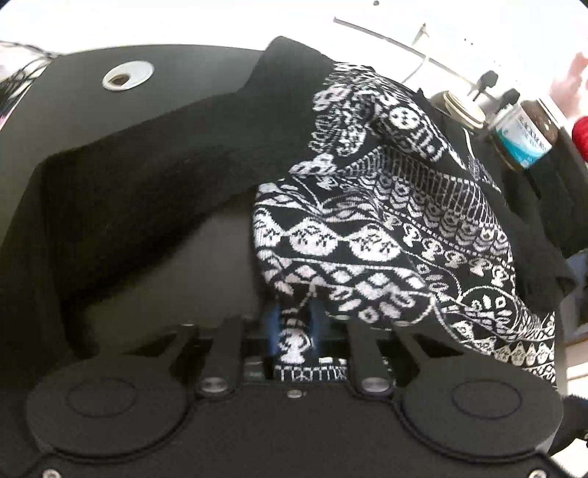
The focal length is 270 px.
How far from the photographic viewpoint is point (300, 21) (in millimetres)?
267

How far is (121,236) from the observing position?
0.131 m

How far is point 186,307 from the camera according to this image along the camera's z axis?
0.135 m

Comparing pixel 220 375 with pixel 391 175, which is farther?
pixel 391 175

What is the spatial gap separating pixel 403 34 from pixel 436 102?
11.8 centimetres

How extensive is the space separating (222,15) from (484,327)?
424mm

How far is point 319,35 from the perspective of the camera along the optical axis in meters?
0.288

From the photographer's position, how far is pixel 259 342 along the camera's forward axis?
0.090m

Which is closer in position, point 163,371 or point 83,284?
point 163,371

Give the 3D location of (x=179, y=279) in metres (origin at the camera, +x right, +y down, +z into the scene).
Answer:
(-0.065, 0.019, 0.140)

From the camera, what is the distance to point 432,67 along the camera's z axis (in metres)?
0.329

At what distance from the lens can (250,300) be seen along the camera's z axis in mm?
147

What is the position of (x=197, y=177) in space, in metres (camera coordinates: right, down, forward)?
(-0.063, -0.043, 0.161)

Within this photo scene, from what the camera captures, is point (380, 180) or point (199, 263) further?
point (380, 180)

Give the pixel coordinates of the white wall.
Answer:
(183, 22)

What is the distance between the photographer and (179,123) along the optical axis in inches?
6.89

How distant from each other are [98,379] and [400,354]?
0.090 meters

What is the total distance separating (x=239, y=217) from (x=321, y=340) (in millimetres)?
101
